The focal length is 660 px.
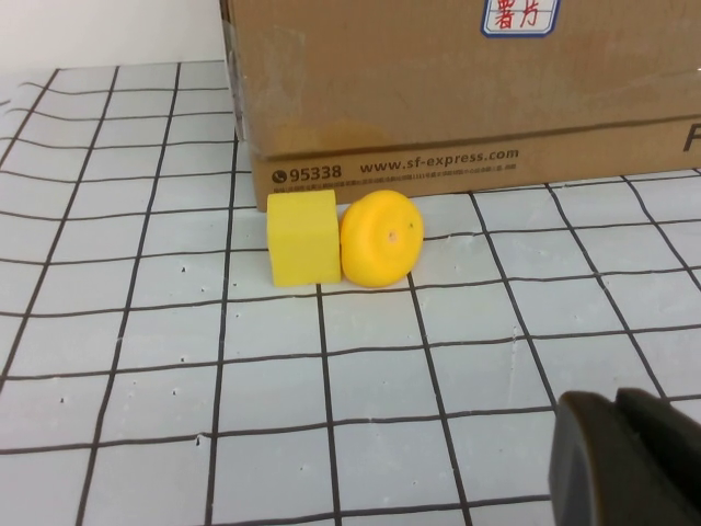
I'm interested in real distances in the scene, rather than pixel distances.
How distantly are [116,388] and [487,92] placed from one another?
0.779 feet

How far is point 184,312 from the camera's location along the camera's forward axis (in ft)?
1.082

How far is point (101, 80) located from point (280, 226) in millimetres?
285

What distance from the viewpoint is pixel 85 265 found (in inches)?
14.08

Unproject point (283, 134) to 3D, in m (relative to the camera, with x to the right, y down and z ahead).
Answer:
(-0.034, -0.073, 0.353)

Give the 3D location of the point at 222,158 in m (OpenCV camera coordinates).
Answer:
(-0.082, -0.075, 0.437)

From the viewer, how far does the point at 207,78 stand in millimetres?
525

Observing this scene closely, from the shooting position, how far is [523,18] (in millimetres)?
327

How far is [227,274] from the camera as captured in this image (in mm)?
351

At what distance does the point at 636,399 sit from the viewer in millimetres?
106

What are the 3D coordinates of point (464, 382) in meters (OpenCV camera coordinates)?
(0.053, 0.050, 0.295)

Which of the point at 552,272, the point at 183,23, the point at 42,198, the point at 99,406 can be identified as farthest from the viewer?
the point at 183,23

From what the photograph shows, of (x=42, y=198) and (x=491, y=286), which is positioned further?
(x=42, y=198)

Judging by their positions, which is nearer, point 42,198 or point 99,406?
point 99,406

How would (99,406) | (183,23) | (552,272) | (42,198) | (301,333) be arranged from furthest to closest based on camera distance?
(183,23) → (42,198) → (552,272) → (301,333) → (99,406)

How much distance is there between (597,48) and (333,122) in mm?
142

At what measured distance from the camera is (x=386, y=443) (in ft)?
0.894

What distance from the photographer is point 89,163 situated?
433 mm

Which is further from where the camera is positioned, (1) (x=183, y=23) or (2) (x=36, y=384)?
(1) (x=183, y=23)

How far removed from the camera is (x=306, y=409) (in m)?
0.285

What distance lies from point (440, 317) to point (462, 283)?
0.028m

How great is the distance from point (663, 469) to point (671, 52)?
0.330m

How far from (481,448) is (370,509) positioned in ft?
0.172
